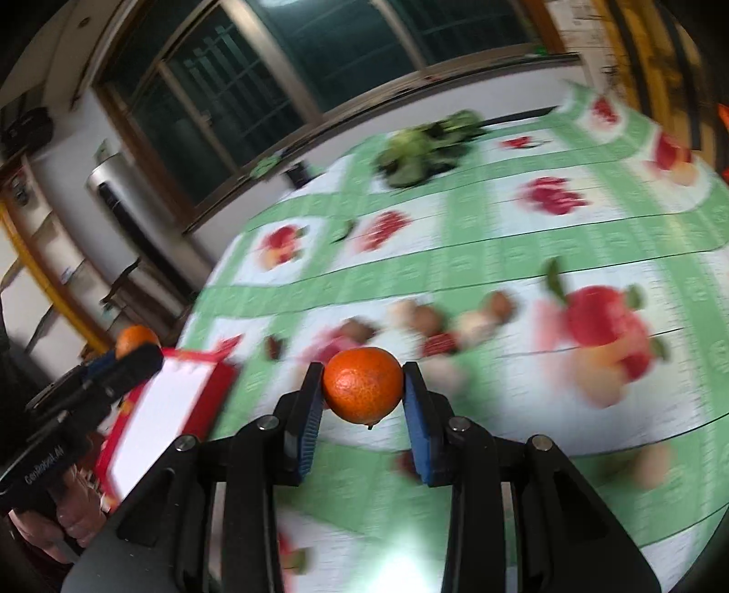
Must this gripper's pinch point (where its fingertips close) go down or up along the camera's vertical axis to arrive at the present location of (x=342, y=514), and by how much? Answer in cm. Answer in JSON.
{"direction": "down", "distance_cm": 9.2}

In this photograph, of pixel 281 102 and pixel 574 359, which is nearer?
pixel 574 359

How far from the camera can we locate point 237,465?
61mm

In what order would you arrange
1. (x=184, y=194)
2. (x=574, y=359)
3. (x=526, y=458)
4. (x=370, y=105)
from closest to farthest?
1. (x=526, y=458)
2. (x=574, y=359)
3. (x=370, y=105)
4. (x=184, y=194)

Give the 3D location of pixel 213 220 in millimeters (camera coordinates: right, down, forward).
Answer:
(-1038, -567, 1714)

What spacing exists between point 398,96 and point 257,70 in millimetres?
887

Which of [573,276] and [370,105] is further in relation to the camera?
[370,105]

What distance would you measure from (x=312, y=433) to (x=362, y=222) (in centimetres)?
35.1

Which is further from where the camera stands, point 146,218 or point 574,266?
point 146,218

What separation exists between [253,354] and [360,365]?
0.235 meters

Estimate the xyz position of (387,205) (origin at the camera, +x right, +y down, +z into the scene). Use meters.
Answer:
(0.040, -0.143, 0.404)

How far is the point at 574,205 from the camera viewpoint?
209mm

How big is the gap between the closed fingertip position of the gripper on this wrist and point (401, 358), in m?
0.076

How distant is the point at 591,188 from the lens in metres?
0.209

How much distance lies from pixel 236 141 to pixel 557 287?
191.6cm

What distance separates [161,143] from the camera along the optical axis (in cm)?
143.7

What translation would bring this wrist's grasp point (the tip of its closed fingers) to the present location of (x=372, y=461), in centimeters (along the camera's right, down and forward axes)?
(0.6, 6.2, 2.4)

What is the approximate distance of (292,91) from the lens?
1134 mm

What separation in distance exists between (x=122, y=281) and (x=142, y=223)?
0.414 metres

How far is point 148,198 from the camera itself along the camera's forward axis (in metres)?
1.442

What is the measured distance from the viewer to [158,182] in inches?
61.20

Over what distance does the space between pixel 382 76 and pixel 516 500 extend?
1531 millimetres

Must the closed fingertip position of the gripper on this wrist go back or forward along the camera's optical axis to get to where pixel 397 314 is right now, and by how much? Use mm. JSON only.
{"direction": "forward", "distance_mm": 77}

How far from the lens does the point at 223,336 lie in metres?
0.376

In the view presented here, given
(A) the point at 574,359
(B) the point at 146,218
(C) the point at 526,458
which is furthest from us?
(B) the point at 146,218

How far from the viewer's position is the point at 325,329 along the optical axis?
26.9cm

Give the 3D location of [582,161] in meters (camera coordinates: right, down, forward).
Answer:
(0.288, -0.182, 0.246)
